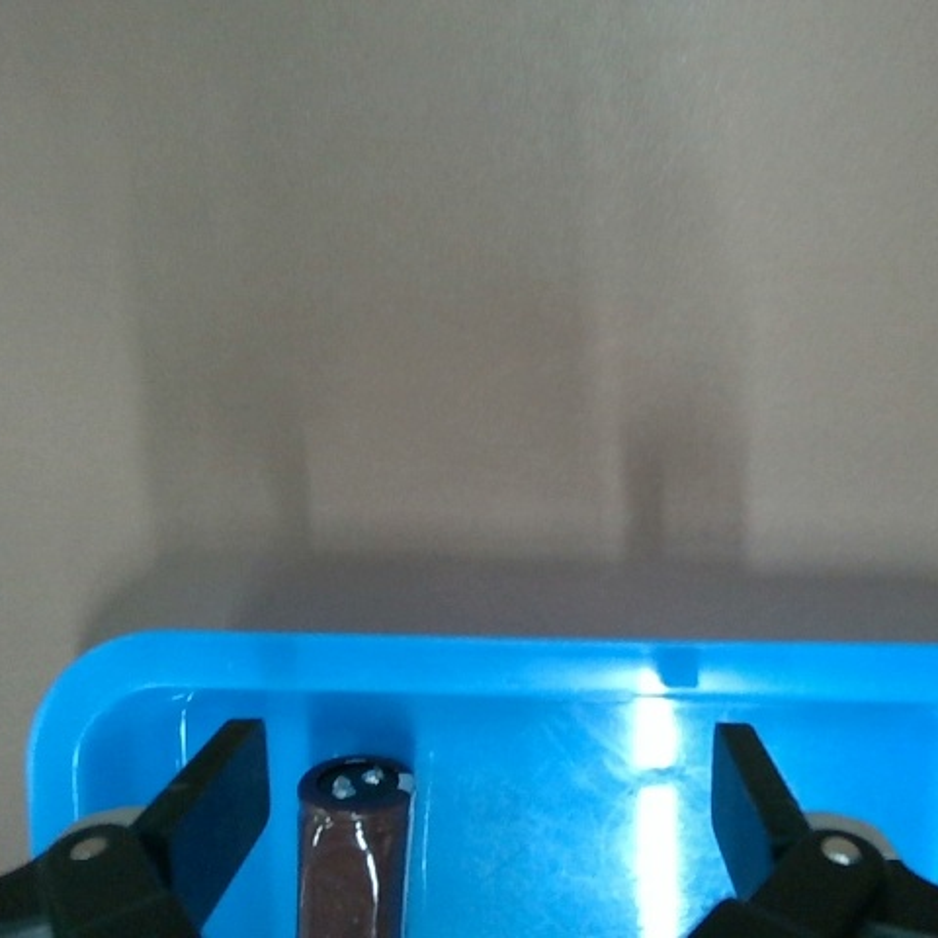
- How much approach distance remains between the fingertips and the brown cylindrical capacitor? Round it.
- Roughly 2 cm.
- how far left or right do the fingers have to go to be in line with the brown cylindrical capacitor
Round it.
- 4 cm left, roughly.
